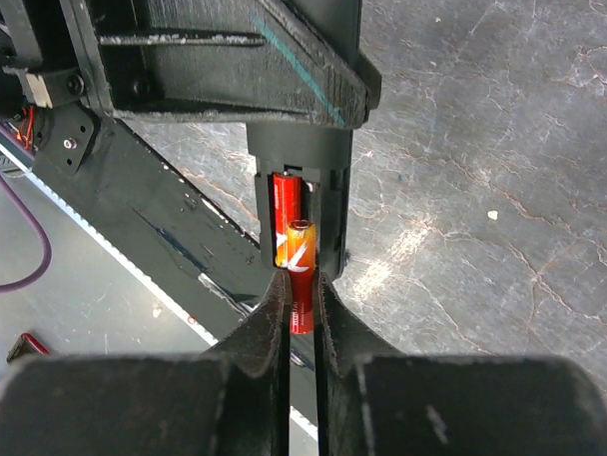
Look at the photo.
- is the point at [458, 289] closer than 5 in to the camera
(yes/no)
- No
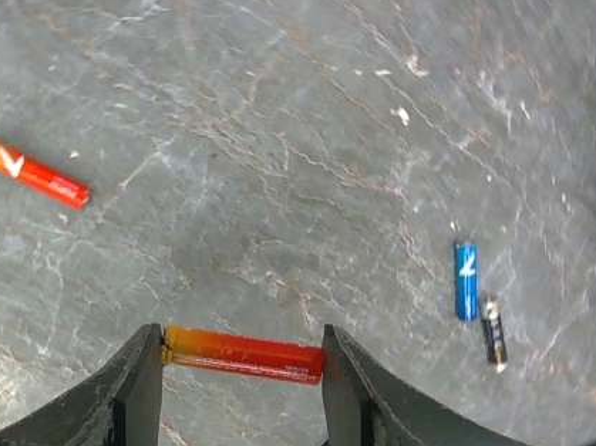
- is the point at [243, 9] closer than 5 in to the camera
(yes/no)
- No
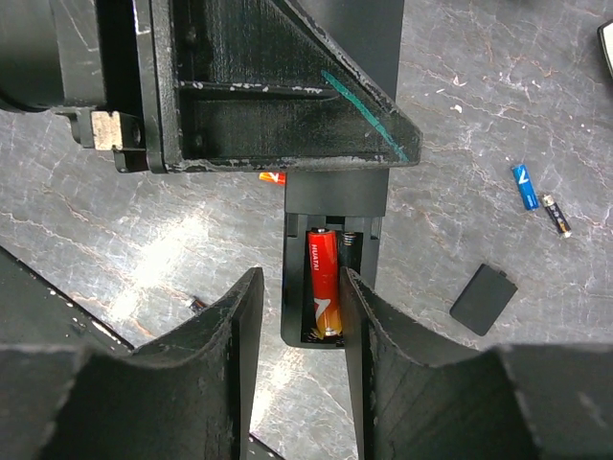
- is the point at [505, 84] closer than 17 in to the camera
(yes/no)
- Yes
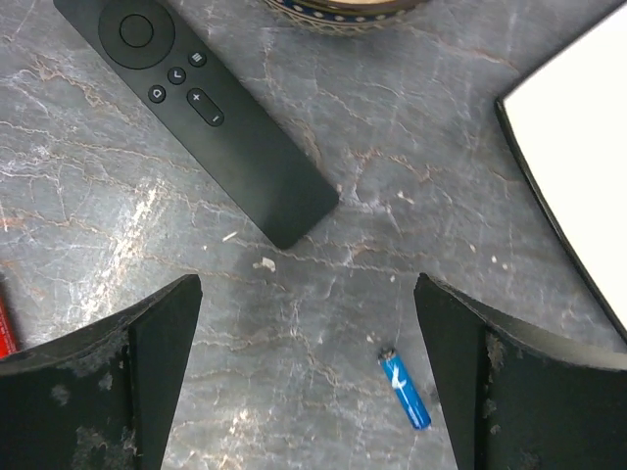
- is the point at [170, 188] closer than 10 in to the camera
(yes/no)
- Yes
